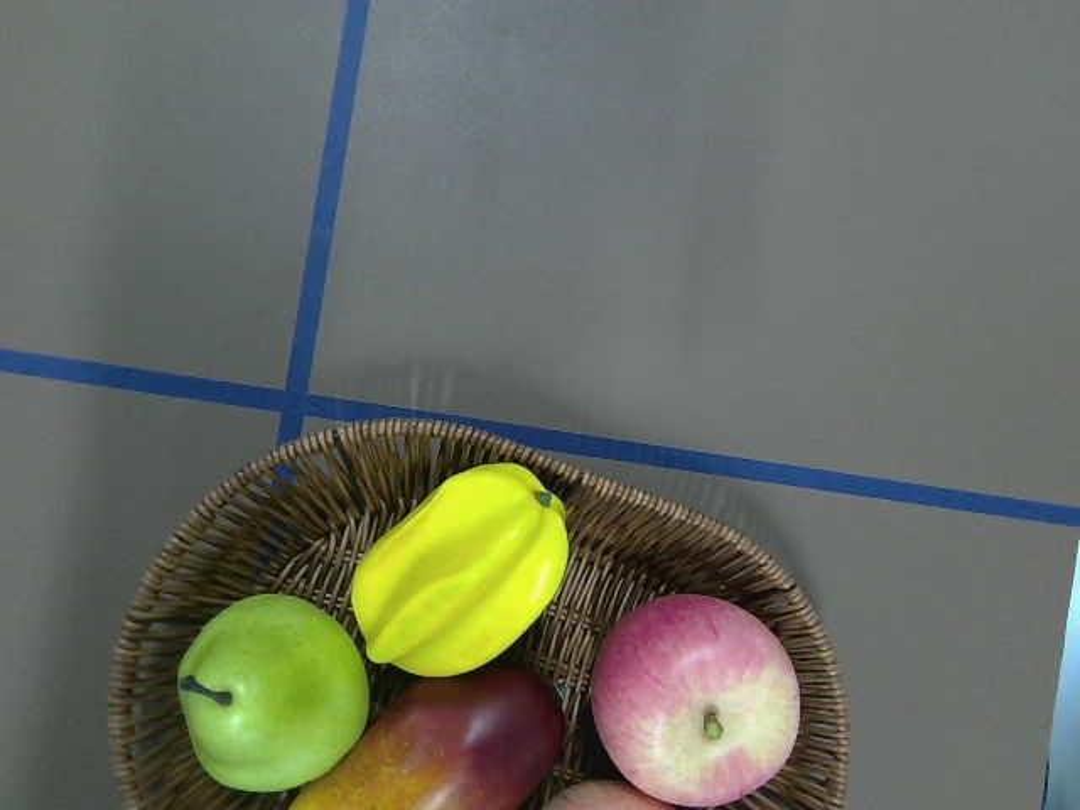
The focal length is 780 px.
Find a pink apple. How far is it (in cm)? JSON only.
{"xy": [696, 696], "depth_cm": 29.1}
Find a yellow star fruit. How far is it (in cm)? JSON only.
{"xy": [459, 566], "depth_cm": 28.9}
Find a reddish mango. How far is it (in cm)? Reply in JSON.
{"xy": [458, 743], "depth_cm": 30.3}
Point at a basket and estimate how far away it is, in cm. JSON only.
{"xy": [431, 442], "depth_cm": 32.6}
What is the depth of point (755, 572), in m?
0.337
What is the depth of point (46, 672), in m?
0.345
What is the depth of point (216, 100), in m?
0.352
